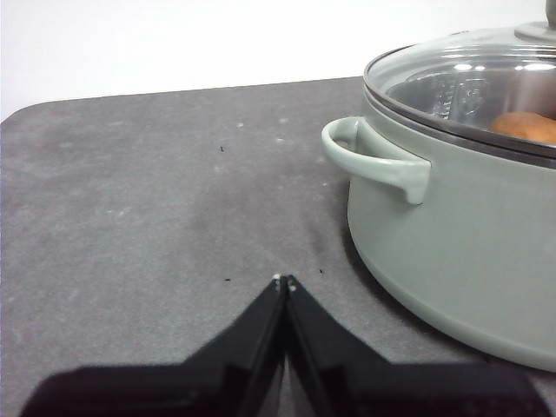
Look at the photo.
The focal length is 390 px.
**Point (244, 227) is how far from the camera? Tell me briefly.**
14 inches.

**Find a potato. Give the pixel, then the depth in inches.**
(527, 128), 10 inches

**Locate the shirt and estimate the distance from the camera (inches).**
I'd need a view that shows the shirt, and this one doesn't.

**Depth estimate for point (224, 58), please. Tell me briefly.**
About 28 inches.

